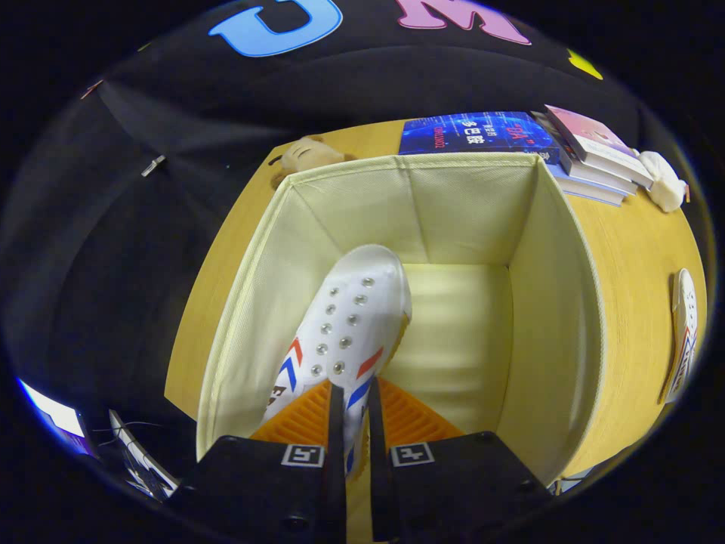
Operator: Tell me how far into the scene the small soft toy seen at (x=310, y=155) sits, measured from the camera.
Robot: 40.7 cm.
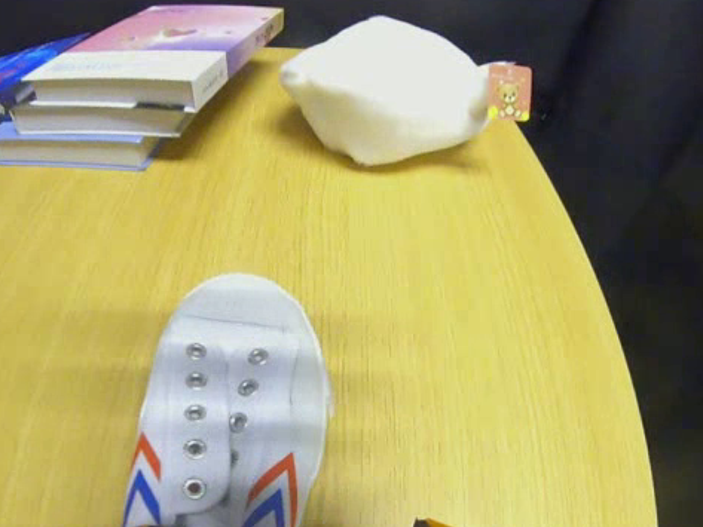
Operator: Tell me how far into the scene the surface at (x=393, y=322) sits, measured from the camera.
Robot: 29.3 cm.
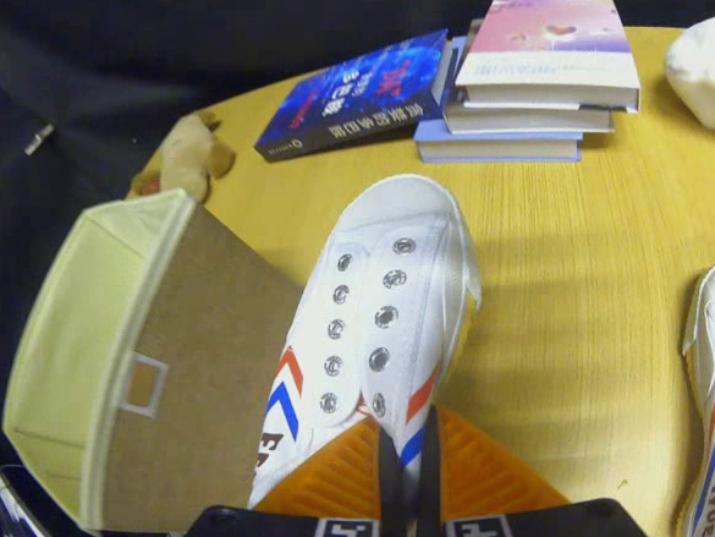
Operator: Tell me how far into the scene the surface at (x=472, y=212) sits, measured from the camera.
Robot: 35.9 cm.
